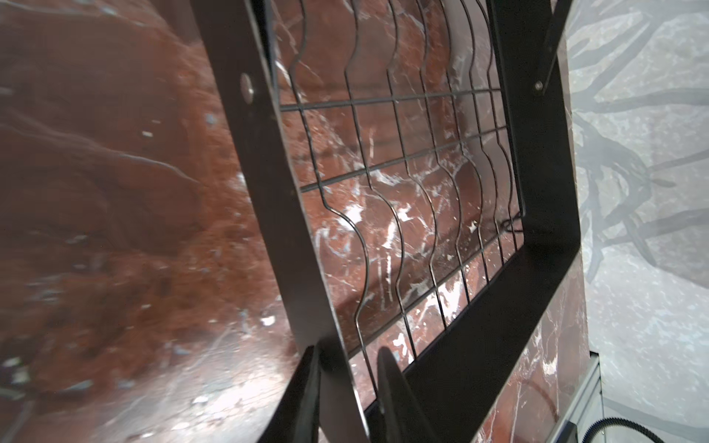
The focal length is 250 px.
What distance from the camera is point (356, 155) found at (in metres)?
0.18

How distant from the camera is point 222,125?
0.13 metres

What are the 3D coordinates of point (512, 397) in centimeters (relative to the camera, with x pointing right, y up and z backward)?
(19.5, -20.3, -30.3)

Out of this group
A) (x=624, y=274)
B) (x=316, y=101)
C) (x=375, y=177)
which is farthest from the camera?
(x=624, y=274)

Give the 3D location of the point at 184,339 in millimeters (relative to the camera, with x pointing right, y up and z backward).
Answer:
(-78, -51, -114)

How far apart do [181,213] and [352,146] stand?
0.11 meters

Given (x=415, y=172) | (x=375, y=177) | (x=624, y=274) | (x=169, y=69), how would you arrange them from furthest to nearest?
(x=624, y=274), (x=415, y=172), (x=375, y=177), (x=169, y=69)

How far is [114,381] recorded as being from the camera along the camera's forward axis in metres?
0.10

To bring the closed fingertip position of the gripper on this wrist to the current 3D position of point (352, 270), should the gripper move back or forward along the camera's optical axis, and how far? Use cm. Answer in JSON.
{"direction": "forward", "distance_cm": 7.5}

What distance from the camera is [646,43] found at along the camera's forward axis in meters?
0.45

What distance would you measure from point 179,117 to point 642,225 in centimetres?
73.3

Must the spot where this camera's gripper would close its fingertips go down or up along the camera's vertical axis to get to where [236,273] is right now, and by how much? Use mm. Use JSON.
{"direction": "up", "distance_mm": 25}

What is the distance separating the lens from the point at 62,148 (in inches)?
3.69

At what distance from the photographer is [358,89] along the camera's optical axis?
17.8 cm

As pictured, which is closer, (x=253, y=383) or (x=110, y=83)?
(x=110, y=83)

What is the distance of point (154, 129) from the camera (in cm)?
11.0

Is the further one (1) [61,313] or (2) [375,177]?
(2) [375,177]

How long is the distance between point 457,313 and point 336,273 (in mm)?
146

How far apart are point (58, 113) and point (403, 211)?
190 millimetres

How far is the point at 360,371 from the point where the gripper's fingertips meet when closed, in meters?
0.09

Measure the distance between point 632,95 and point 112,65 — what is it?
747 mm

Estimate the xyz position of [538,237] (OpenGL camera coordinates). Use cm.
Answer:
(21.1, -1.8, -28.2)

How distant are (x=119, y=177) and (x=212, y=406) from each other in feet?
0.35

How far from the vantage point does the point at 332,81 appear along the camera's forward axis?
0.17 m

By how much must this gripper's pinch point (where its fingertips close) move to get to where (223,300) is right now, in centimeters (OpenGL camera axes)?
(-6.4, 1.3, -2.8)

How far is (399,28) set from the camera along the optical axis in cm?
20.6

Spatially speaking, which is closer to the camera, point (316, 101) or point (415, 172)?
point (316, 101)
